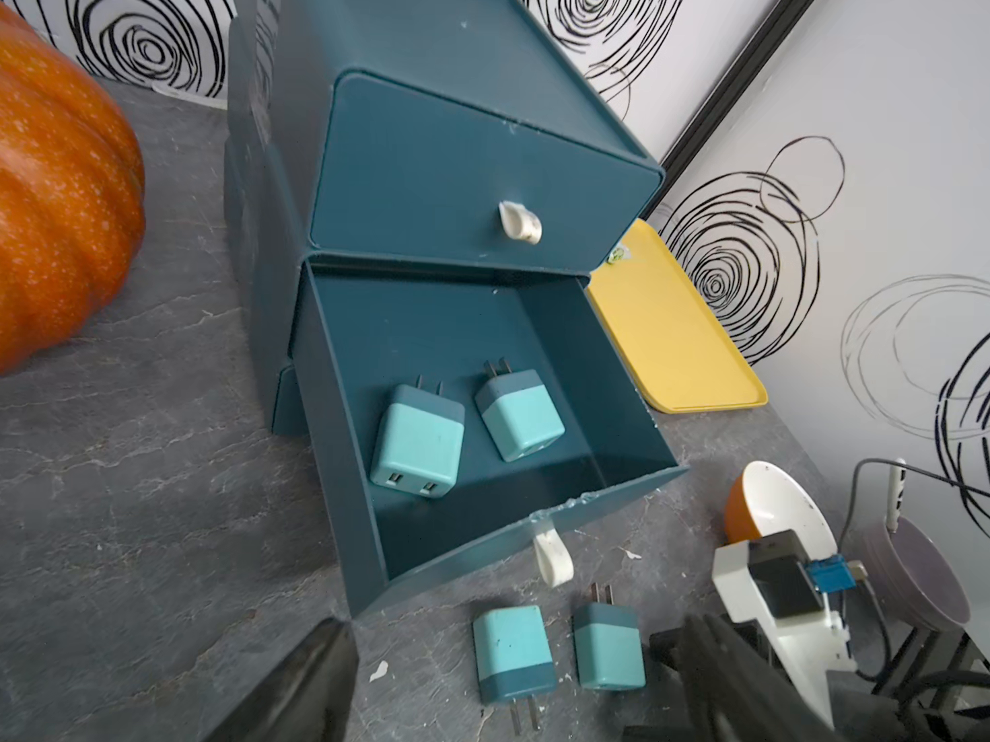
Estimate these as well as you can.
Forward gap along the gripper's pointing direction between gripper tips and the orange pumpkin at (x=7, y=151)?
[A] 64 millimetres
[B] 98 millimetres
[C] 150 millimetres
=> C
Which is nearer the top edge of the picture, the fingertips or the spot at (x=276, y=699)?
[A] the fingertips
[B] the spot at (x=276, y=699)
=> A
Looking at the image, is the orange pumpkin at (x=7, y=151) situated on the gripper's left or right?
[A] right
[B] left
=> B
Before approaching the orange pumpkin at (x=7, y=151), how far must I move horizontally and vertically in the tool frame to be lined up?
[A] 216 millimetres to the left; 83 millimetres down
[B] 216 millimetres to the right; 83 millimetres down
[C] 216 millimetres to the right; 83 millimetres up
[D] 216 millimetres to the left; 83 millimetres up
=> D
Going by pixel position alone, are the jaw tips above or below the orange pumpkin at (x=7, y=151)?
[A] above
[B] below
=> B
